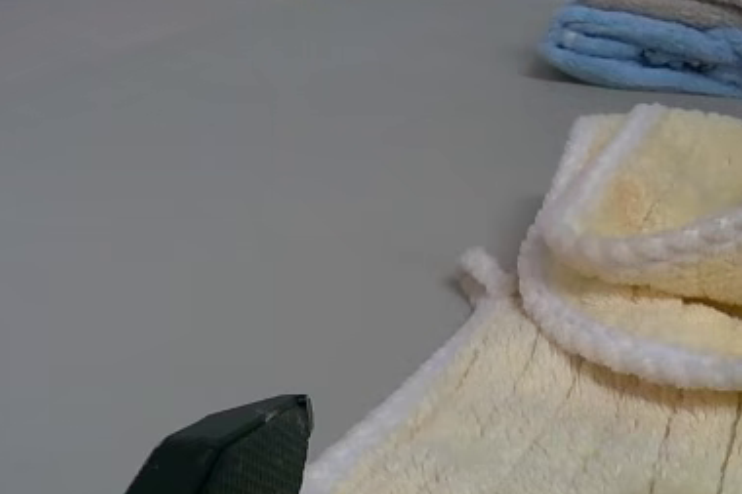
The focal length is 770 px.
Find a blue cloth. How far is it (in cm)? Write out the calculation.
Position in the image: (606, 47)
Edges: (671, 90), (681, 24)
Apparent span = sqrt((681 - 671)^2 + (90 - 24)^2) = 67 px
Physical span: about 3.4 cm
Distance from the camera = focal length * physical span / apparent span = 770 * 3.4 / 67 = 39.1 cm
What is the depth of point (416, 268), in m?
0.24
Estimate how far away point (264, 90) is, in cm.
39.7
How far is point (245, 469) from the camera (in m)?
0.08
